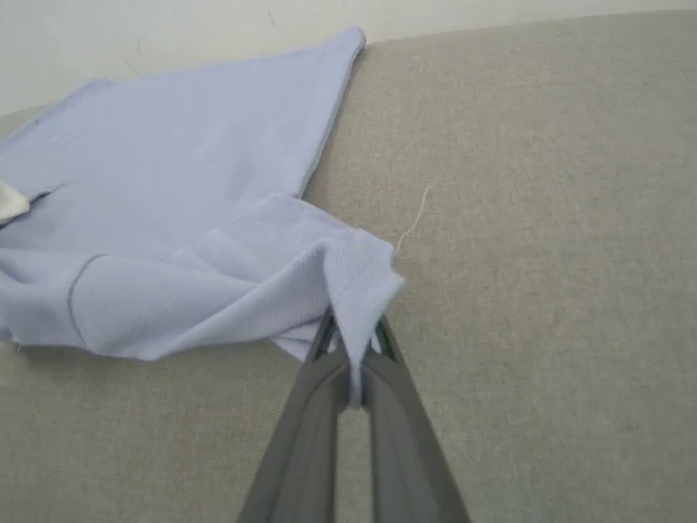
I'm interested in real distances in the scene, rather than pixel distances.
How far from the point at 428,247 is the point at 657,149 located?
0.162m

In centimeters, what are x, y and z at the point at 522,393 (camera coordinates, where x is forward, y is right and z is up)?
(16.4, 8.1, -6.1)

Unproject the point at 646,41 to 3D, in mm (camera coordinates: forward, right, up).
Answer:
(293, 258, 191)

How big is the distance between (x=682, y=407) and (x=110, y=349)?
10.71 inches

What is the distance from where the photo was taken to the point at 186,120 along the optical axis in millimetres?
312

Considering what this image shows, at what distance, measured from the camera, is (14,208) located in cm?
25.5

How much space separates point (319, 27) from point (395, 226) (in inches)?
18.34

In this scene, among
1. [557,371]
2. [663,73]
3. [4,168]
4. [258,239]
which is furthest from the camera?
[4,168]

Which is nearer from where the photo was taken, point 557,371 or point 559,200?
point 557,371

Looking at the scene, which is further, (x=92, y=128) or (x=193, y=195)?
(x=92, y=128)

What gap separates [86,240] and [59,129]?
0.690ft

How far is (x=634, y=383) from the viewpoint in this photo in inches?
6.11

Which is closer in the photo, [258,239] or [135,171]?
[258,239]

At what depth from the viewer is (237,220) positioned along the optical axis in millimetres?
219

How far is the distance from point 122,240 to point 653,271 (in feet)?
1.003

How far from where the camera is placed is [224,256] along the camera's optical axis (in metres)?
0.199

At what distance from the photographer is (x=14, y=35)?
1.885 ft

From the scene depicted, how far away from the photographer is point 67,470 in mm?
191

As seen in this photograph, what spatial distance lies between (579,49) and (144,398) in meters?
0.419

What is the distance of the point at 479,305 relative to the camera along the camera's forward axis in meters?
0.186

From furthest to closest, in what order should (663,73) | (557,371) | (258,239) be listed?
(663,73) > (258,239) > (557,371)

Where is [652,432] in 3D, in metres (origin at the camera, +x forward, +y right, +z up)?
(0.145, 0.129, -0.073)

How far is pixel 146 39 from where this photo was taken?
0.572 m
